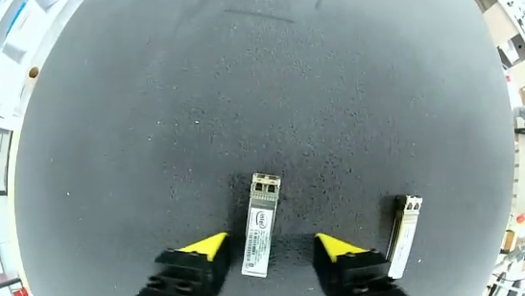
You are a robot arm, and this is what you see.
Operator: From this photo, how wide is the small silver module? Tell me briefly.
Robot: The breadth of the small silver module is about 1.3 centimeters.
